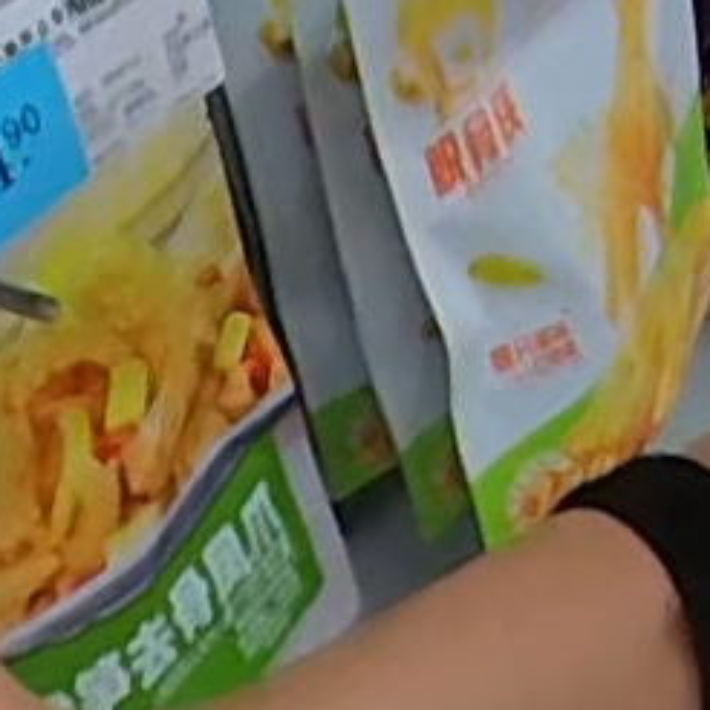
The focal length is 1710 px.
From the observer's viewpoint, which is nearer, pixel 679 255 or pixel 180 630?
pixel 180 630

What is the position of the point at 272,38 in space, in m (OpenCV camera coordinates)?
(-0.023, -0.089, 0.479)

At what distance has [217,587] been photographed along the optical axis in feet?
1.684

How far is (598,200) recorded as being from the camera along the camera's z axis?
0.539m

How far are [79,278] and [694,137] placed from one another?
0.257m

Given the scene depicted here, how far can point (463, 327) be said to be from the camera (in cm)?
51.9

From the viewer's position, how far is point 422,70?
1.514 feet

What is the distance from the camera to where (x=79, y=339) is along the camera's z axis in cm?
43.5

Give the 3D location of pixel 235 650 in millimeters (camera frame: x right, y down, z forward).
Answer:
(-36, 89, 532)

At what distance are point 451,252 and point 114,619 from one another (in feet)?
0.459

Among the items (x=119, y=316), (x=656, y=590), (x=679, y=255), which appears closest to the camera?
(x=656, y=590)

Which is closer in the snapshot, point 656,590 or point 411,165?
point 656,590

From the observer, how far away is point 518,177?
50.4cm

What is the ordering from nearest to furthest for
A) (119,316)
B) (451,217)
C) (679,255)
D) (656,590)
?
(656,590), (119,316), (451,217), (679,255)

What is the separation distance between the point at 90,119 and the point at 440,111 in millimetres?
181

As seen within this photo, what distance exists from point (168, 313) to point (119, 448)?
3.8 cm

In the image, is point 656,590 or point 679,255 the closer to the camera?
point 656,590

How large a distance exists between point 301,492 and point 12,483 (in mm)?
117

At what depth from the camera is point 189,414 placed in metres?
0.473

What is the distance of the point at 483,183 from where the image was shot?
1.617 feet

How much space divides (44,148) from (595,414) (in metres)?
0.306

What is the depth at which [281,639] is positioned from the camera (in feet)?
1.796

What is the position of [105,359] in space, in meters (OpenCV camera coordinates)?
(-0.063, 0.001, 0.442)
